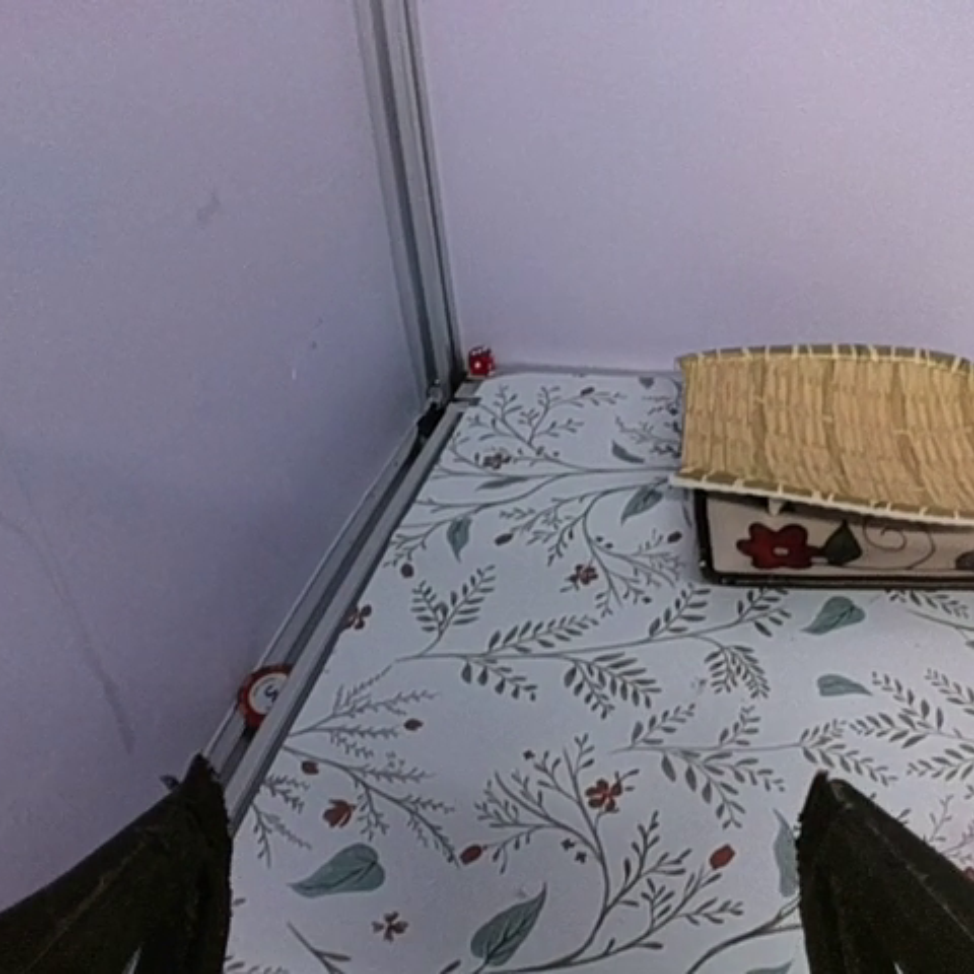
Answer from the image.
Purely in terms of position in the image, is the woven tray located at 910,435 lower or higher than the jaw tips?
Higher.
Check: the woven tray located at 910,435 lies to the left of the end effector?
No.
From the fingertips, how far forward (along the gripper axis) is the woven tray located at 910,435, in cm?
26.7 centimeters.
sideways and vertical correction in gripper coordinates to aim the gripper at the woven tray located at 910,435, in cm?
22.6 centimeters right, 4.2 centimeters down.
